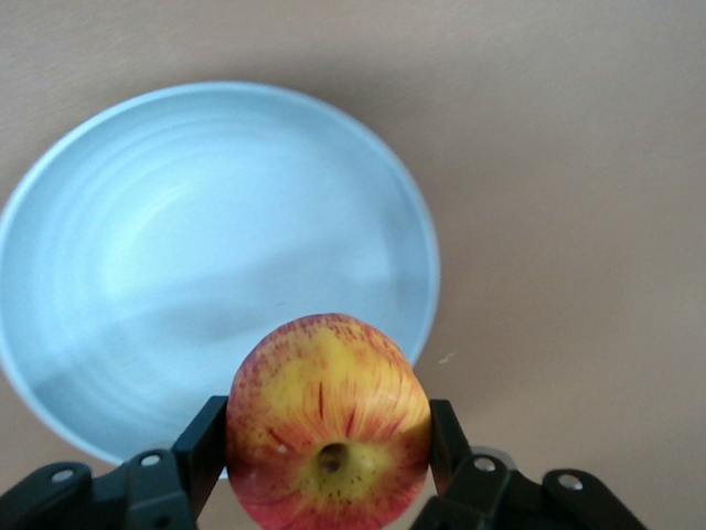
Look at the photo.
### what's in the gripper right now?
A red-and-yellow apple

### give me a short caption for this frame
Gripper holding an apple by a blue plate

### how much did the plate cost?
I can't tell the plate's price from a photo.

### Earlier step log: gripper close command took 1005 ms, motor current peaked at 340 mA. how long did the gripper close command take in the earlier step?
The gripper close command took 1005 ms.

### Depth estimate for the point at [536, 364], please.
31.6 centimetres

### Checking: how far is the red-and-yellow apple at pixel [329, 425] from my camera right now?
12.2 centimetres

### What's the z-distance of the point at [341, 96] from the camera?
20.9 centimetres

